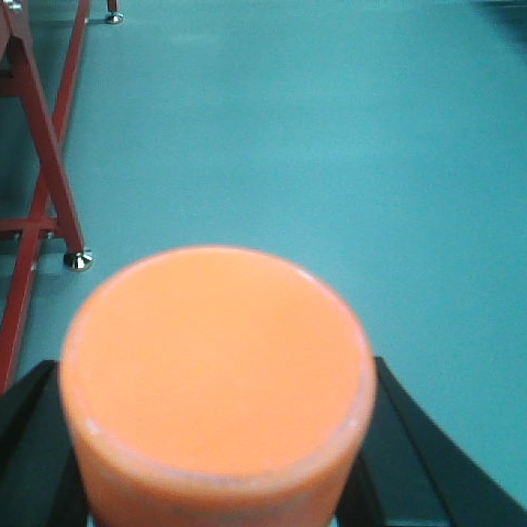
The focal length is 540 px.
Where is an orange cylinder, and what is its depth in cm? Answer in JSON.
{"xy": [219, 379], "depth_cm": 9.4}
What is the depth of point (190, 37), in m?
2.208
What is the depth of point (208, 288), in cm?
10.9
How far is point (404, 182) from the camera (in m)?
1.622
